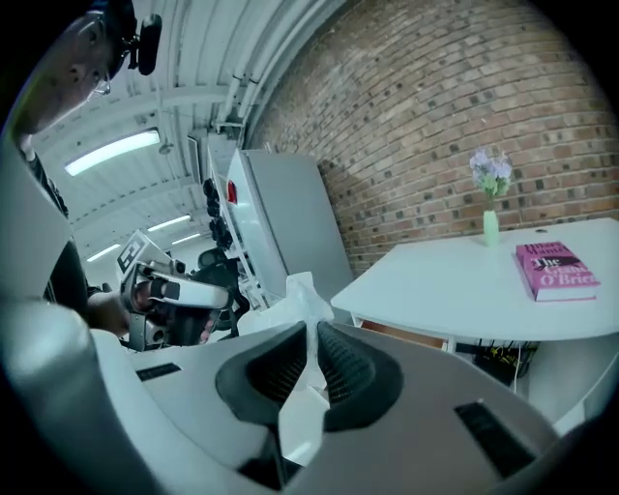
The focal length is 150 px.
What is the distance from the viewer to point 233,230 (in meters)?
1.18

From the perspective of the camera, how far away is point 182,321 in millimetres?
151

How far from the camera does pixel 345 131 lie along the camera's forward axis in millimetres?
841

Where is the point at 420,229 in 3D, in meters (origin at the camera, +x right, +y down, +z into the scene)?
(0.636, -0.108, 0.728)

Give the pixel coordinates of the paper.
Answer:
(295, 302)

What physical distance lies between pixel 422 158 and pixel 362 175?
38.9 centimetres

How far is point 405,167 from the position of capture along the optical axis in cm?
67.0

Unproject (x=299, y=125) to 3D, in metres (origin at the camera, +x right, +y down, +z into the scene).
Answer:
(-0.101, -1.133, 1.109)

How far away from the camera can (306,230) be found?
0.92m

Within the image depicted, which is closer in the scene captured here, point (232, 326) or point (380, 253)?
point (380, 253)

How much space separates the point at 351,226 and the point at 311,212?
34.6 centimetres

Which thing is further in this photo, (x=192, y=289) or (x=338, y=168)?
(x=338, y=168)

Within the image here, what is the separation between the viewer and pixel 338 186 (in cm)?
107.1

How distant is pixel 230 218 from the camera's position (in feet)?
3.86

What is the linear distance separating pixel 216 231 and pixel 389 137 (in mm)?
1679

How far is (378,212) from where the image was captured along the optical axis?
89.7 cm

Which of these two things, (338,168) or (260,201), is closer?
(260,201)

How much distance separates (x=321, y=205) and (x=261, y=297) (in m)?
0.94
